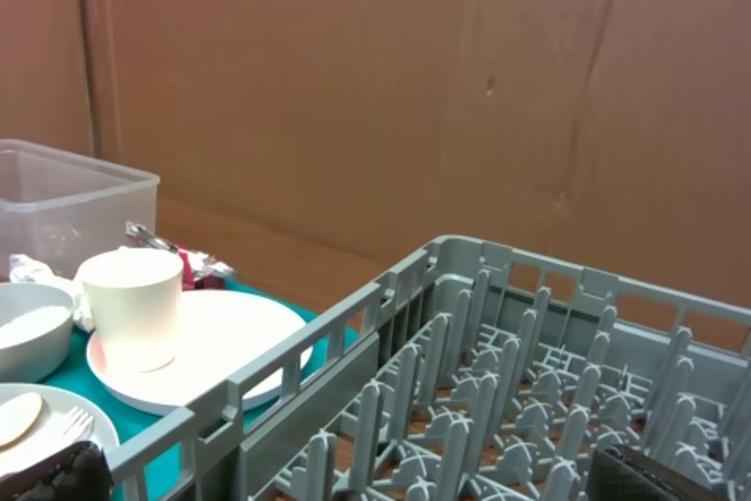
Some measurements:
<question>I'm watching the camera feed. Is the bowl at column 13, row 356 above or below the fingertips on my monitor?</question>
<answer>above</answer>
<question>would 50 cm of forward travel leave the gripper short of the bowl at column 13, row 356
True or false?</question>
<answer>false</answer>
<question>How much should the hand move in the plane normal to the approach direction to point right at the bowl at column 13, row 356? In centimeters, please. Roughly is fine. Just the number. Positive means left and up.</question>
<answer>24, -13</answer>
